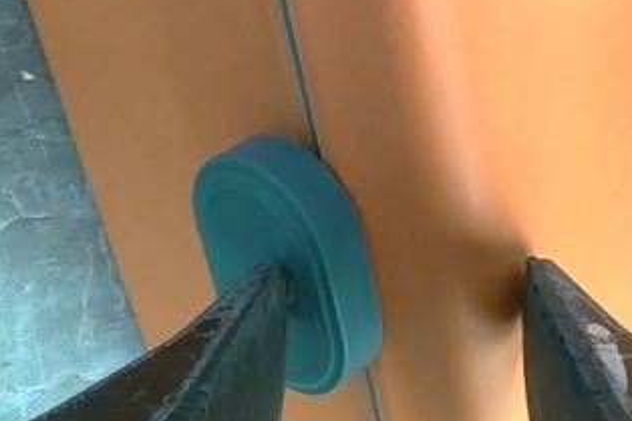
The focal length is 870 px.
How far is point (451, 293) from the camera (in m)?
0.143
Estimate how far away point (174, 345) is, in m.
0.103
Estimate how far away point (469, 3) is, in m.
0.129
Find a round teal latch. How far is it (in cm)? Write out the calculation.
Pixel: (270, 202)
Edge pixels: (235, 148), (350, 377)
Apparent size = √((350 − 235)² + (377 − 148)²) = 256 px
Real size ≈ 4.4 cm
Depth = focal length × real size / apparent size = 870 × 4.4 / 256 = 15.0 cm
